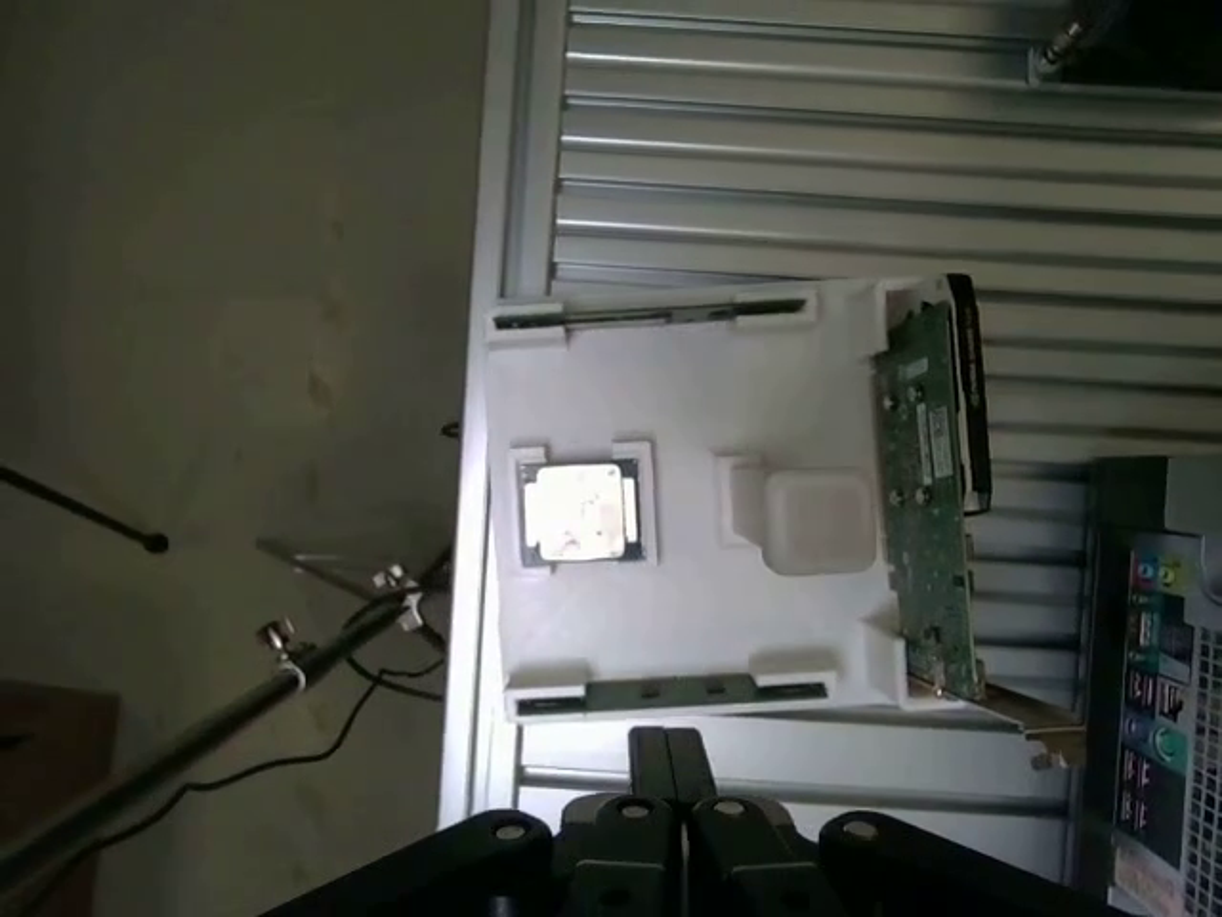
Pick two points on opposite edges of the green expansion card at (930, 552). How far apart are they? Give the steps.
Physical size ≈ 14.8 cm
Opposite edges: (913, 313), (940, 690)
Size in pixels = √((940 - 913)² + (690 - 313)²) = 378 px
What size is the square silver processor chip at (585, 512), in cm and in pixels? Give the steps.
Physical size ≈ 5.1 cm
Opposite edges: (522, 515), (636, 510)
Size in pixels = √((636 - 522)² + (515 - 510)²) = 114 px
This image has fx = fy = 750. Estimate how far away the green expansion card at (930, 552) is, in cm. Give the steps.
Distance = focal length × physical size / size in pixels = 750 × 14.8 / 378 = 29.4 cm
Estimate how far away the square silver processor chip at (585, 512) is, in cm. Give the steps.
Distance = focal length × physical size / size in pixels = 750 × 5.1 / 114 = 33.6 cm
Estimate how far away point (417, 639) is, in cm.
122.0
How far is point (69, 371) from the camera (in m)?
1.253
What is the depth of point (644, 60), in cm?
35.9
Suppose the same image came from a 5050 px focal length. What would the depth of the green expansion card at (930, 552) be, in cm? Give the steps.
Distance = focal length × physical size / size in pixels = 5050 × 14.8 / 378 = 197.7 cm
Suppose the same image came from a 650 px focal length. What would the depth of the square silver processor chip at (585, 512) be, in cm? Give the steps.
Distance = focal length × physical size / size in pixels = 650 × 5.1 / 114 = 29.1 cm
